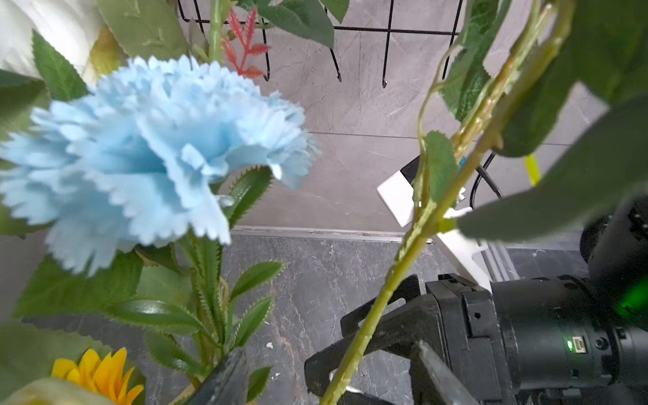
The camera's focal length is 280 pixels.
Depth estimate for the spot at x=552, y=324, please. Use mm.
141mm.

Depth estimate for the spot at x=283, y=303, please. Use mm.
450mm.

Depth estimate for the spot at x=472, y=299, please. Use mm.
149mm.

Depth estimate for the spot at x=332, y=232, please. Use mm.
600mm.

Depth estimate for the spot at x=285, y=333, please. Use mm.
416mm.

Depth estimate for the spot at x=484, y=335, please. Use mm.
139mm.

